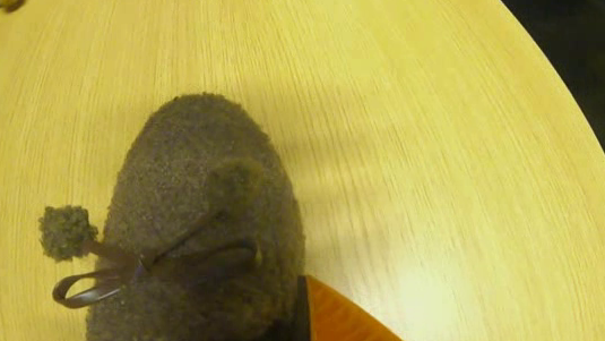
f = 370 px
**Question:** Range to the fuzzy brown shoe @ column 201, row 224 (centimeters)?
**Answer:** The camera is 12 cm from the fuzzy brown shoe @ column 201, row 224.

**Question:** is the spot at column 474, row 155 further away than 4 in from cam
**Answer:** Yep

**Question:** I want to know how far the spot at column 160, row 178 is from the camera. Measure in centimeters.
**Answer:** Approximately 13 cm.

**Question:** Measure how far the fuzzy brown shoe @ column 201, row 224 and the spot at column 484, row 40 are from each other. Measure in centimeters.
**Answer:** Roughly 27 cm in a straight line.

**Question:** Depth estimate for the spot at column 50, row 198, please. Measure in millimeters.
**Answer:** 188 mm, roughly.

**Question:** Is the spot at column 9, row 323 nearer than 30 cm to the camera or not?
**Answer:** Yep

